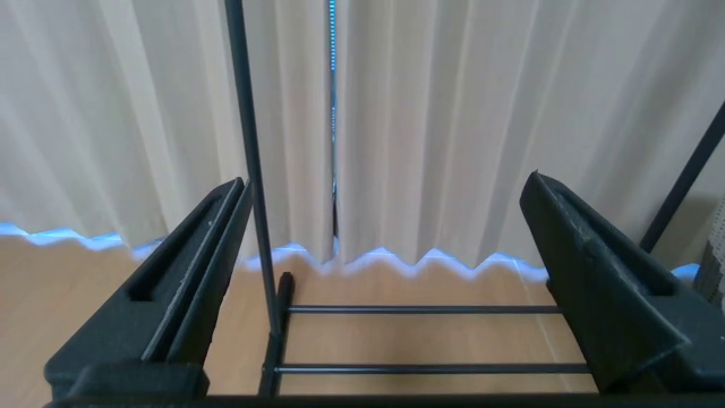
Judging from the image, how far is pixel x=212, y=125 from pixel x=73, y=83 in millimetres?
=> 299mm.
For the log: distance between pixel x=327, y=323 and pixel x=501, y=166 in millimetres?
=> 560mm.
Where along the depth axis is pixel x=503, y=355, counting from the camera in millimetres?
=> 849mm.
Checking: how far is pixel x=28, y=365 from my camera right now in millimetres?
=> 815mm.
what is distance of pixel x=303, y=28 to the camera
Report lengths in millimetres.
=> 734mm.
What distance is pixel x=73, y=83 from the camera at in millimetres?
=> 816mm.
